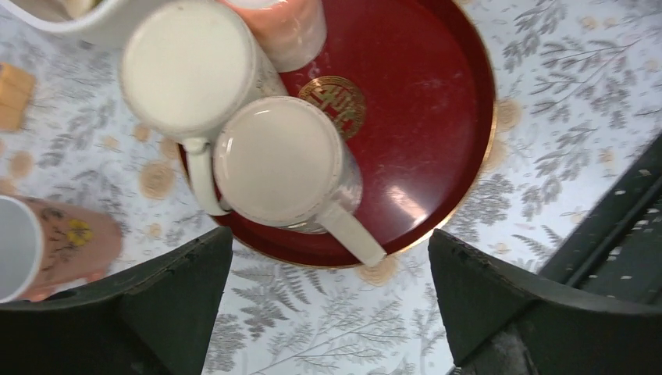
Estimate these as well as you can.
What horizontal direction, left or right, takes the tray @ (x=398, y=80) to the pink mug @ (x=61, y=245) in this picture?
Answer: Left.
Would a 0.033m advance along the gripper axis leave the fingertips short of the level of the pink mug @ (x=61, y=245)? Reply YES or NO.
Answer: YES.
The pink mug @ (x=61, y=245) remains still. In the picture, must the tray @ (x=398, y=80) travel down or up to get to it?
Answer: Down.
